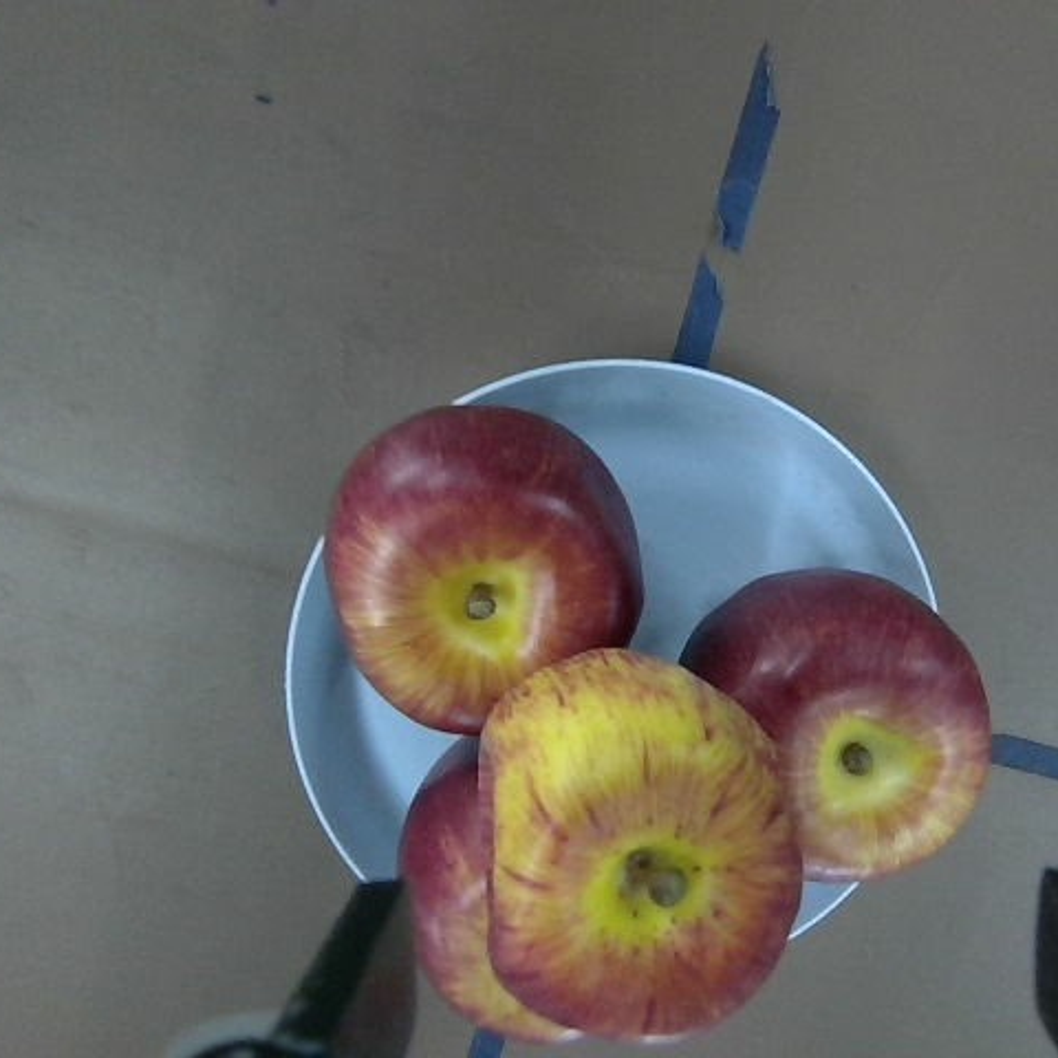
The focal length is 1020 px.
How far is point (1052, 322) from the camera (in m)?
0.29
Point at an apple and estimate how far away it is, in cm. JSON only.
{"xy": [867, 693], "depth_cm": 23.5}
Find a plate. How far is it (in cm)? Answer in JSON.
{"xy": [739, 486], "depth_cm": 28.9}
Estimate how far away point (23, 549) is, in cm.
28.8
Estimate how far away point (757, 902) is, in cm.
18.1
